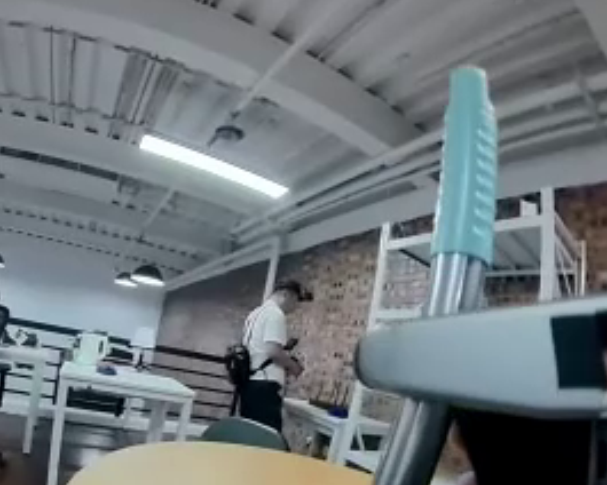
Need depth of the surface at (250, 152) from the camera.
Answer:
Roughly 3.41 meters
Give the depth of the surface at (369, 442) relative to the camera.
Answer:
Roughly 2.20 meters
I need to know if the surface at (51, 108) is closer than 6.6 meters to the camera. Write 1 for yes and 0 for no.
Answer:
1
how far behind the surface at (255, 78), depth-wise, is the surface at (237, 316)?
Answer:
Roughly 2.45 meters
